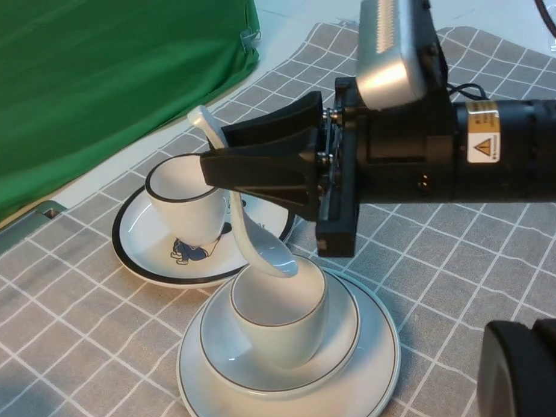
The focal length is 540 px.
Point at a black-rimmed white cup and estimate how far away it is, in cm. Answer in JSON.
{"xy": [189, 203], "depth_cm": 49.7}
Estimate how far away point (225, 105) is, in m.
0.782
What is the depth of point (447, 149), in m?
0.283
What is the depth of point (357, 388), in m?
0.429
